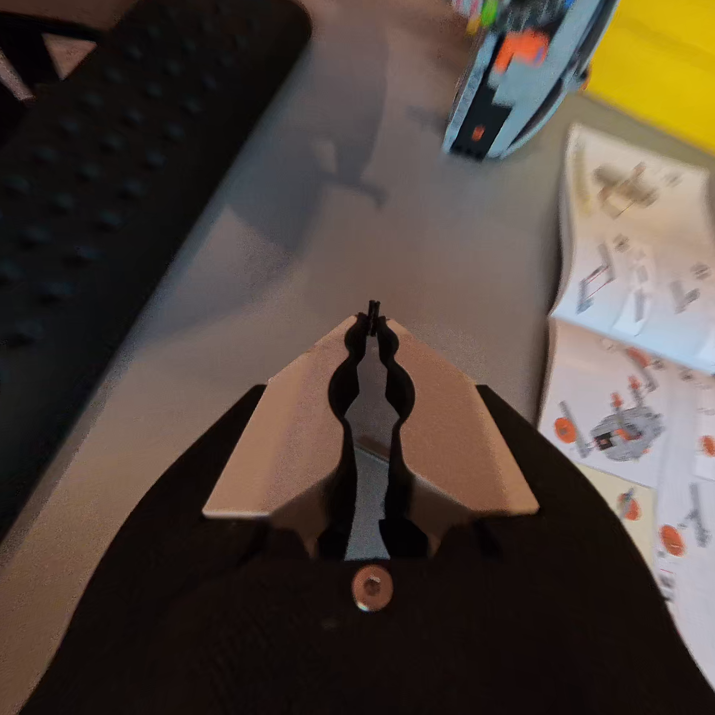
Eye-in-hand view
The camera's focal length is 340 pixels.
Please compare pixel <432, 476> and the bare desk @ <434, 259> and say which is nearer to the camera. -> pixel <432, 476>
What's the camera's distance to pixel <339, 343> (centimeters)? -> 11.4 cm
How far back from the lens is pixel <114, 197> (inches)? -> 7.3 in
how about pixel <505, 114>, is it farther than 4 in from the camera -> yes
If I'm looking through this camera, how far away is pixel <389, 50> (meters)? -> 0.268 m
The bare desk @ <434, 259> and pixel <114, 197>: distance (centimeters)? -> 18.1 cm
